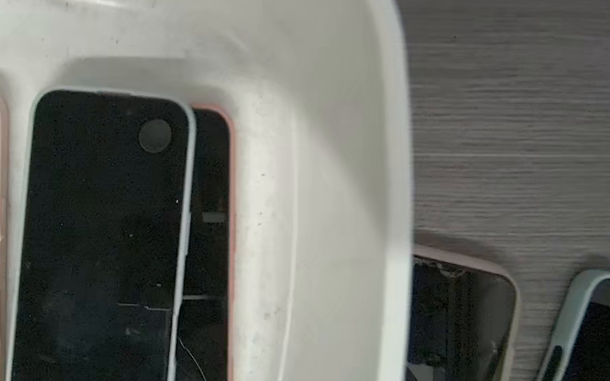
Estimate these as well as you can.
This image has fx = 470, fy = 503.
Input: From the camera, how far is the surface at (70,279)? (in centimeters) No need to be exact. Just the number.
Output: 19
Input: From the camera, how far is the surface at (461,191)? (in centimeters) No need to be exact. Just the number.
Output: 26
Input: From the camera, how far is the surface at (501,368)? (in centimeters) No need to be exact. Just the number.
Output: 27
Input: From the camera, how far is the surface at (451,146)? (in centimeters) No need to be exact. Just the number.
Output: 26
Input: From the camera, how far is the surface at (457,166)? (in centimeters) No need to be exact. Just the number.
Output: 26
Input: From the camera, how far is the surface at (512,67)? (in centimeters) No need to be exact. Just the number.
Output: 26
